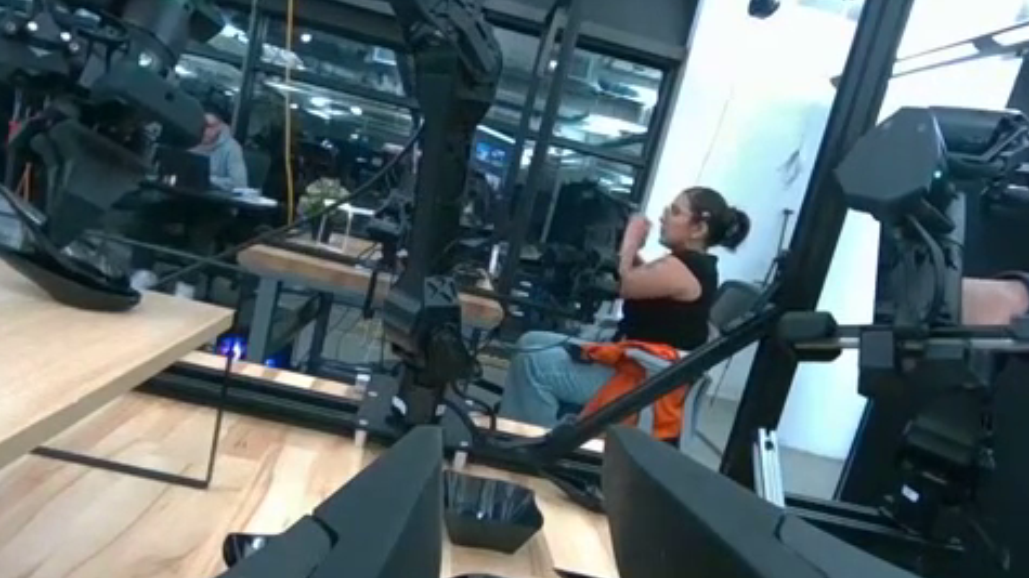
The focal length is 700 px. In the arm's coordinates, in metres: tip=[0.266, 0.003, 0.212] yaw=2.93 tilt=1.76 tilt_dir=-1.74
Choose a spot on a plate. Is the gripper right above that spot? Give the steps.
Plate: pixel (83, 289)
Spot straight below the gripper: below the image
Error right in the image ≈ -0.247 m
Error up in the image ≈ 0.330 m
Image right, in the arm's axes = (cos(yaw), sin(yaw)) = (cos(2.93), sin(2.93)) = (-0.978, 0.210)
Image up, in the arm's axes = (-sin(yaw), cos(yaw)) = (-0.210, -0.978)
Move = error right · image right + error up · image up = -0.247 · (-0.978, 0.210) + 0.330 · (-0.210, -0.978) = (0.172, -0.375) m
New position = tip + move = (0.266, 0.003) + (0.172, -0.375) = (0.438, -0.372) m
Length of the move = √(0.172² + (-0.375)²) = 0.413 m
Lined up (within 0.02 m)? 0.413 ≥ 0.02, so no
